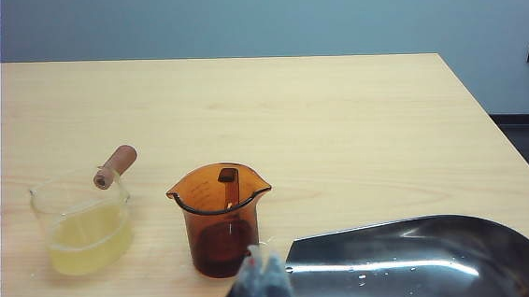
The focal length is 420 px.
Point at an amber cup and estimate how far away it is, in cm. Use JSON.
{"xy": [220, 217], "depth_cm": 27.9}
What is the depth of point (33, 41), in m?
1.73
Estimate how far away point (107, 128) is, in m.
0.51
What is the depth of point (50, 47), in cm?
173.7
